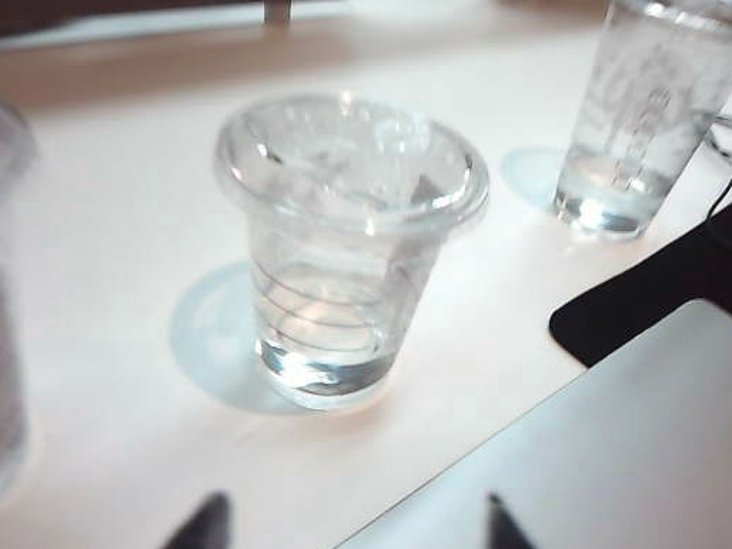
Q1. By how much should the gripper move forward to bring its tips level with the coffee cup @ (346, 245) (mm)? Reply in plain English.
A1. The coffee cup @ (346, 245) lies ahead of the gripper tips, along the gripper axis, by 119 millimetres.

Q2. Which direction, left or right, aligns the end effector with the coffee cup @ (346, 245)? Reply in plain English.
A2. From the hand's current position, the coffee cup @ (346, 245) is to the left.

